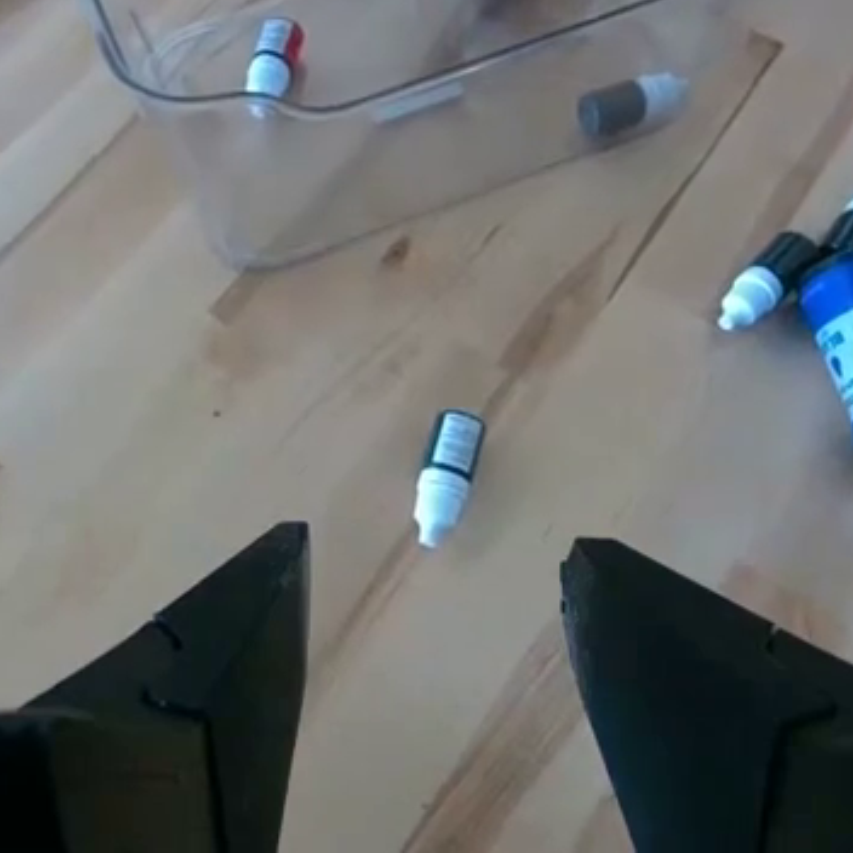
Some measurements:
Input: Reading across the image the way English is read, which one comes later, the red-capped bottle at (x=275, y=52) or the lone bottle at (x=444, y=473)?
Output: the lone bottle
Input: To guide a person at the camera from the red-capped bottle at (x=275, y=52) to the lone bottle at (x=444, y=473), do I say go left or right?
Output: right
